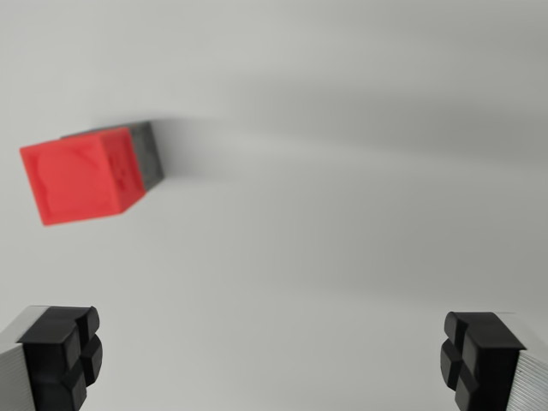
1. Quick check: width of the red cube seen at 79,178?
about 74 mm
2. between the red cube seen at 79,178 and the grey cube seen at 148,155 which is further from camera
the grey cube
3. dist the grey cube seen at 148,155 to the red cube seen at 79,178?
about 85 mm
